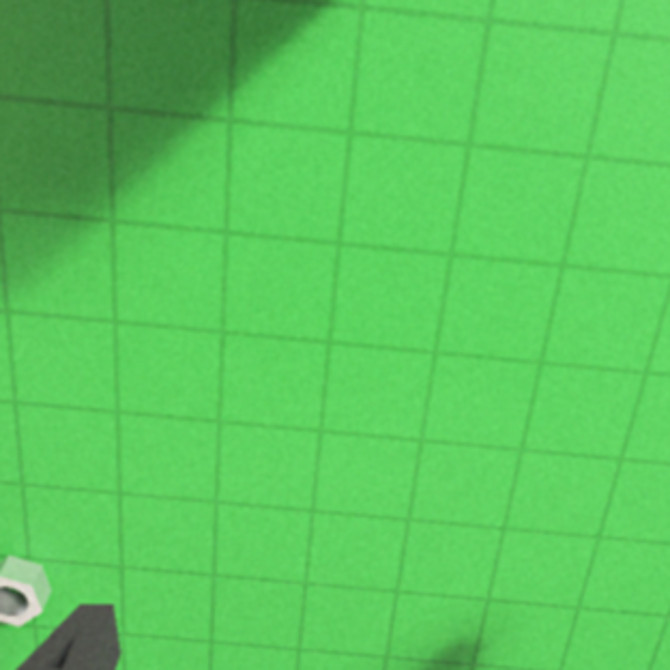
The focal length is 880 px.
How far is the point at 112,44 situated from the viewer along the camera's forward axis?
0.355ft

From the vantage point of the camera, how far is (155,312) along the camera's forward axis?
12.6cm

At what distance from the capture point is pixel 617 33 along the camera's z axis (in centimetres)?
10.5

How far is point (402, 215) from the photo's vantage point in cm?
11.7

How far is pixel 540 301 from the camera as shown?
12.3 centimetres

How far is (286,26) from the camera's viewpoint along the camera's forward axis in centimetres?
10.6

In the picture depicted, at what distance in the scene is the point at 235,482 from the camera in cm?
13.9

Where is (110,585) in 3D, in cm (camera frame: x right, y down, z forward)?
(-3.8, 4.2, 15.0)

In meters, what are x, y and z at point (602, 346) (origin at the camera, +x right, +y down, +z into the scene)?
(0.038, 0.002, 0.126)

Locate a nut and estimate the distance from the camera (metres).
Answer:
(9, 600), 0.150 metres

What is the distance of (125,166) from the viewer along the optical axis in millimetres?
116
